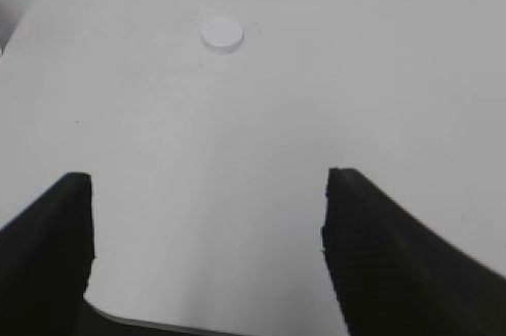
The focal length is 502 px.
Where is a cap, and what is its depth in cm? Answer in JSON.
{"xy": [222, 35], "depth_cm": 46.4}
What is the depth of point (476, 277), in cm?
7.5
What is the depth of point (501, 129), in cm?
42.6
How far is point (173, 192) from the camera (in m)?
0.378
